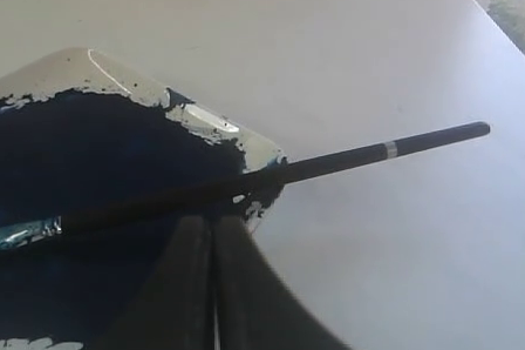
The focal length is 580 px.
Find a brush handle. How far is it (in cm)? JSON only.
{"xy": [174, 200], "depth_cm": 32.8}
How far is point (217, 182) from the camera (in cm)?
34.6
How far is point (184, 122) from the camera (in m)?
0.399
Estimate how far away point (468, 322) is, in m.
0.280
